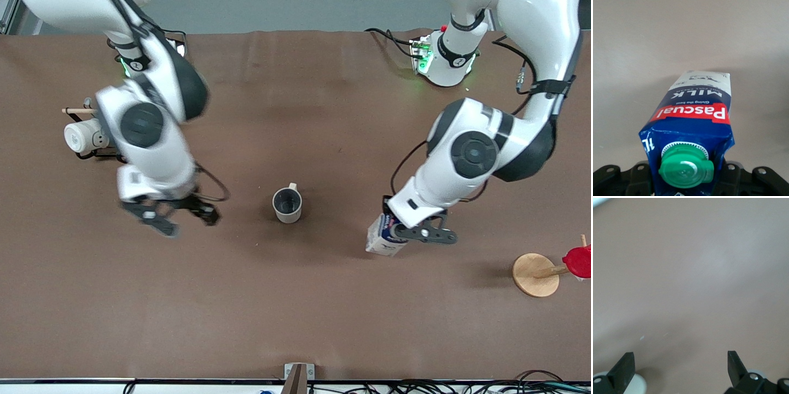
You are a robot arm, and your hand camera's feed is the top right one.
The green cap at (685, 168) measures 3.4 cm across.
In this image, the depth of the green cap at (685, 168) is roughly 10.6 cm.
